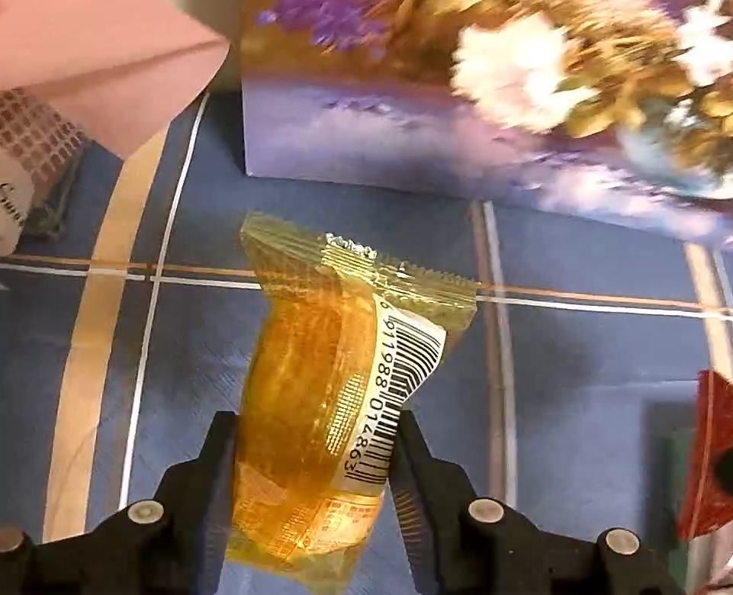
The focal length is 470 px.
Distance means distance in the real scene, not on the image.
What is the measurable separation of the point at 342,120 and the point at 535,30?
4.72 inches

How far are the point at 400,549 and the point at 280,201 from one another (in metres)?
0.209

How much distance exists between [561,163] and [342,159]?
0.140m

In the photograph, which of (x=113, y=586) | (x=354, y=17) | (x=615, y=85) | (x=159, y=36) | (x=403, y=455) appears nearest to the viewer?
(x=113, y=586)

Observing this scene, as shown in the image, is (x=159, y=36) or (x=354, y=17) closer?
(x=159, y=36)

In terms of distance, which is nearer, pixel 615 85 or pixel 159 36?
pixel 159 36

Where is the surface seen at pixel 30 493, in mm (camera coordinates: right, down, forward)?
(-174, 105, 184)

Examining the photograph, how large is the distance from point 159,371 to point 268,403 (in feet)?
0.493

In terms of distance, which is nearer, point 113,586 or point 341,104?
point 113,586

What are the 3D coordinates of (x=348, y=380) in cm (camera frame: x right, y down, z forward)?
(-0.4, 1.8, 10.0)

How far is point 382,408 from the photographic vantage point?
0.334ft

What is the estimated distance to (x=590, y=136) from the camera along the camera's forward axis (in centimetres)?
25.6

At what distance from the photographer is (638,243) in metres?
0.315

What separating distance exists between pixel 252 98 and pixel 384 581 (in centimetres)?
26.3

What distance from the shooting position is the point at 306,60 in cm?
22.0

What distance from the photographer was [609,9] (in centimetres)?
18.6

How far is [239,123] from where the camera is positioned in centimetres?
30.3

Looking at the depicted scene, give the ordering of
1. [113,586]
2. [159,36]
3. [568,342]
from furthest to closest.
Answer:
1. [568,342]
2. [159,36]
3. [113,586]

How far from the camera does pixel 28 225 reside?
0.237 meters

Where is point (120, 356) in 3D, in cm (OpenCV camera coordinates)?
(-13.1, 3.2, 22.4)

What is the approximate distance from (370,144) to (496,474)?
0.199m

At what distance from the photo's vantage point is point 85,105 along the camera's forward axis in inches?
4.66

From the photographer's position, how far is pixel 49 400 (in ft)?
0.677
